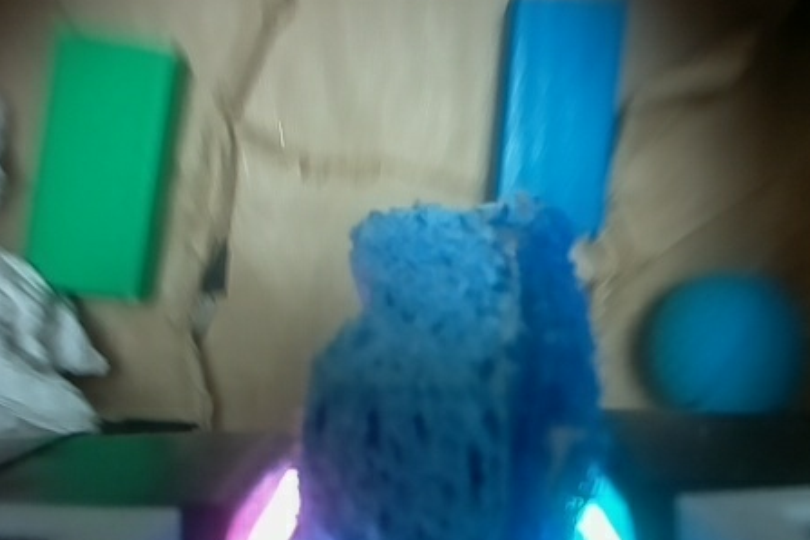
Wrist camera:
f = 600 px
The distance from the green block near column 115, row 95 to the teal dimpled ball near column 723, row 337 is 15.6 cm.
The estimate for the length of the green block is 6.0 cm.
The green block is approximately 2.9 cm in width.
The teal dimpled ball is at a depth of 14.2 cm.
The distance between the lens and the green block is 13.7 cm.
